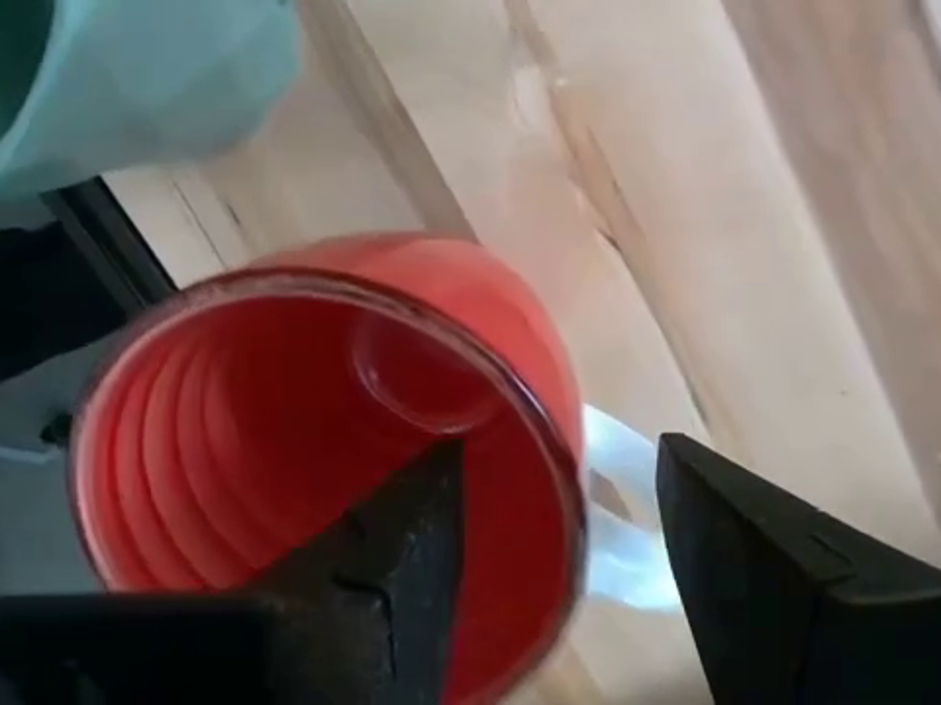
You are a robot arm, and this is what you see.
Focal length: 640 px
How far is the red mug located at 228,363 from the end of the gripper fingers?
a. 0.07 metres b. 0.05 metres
a
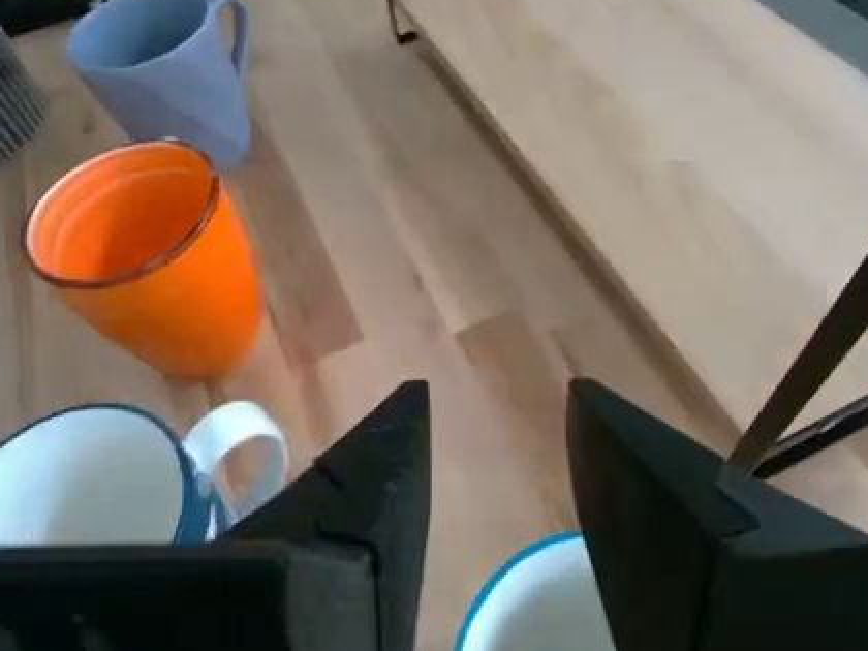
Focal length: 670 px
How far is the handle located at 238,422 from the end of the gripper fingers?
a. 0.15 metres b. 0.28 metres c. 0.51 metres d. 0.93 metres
a
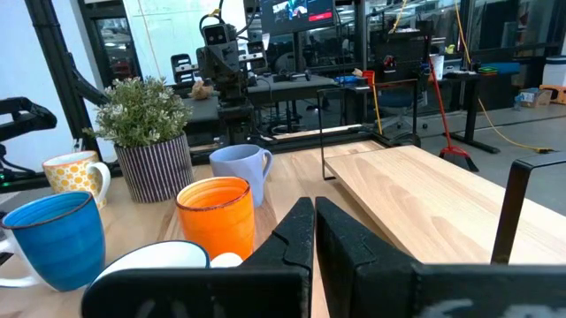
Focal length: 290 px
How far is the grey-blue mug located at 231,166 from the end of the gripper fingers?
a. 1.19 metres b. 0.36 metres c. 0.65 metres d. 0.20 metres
b
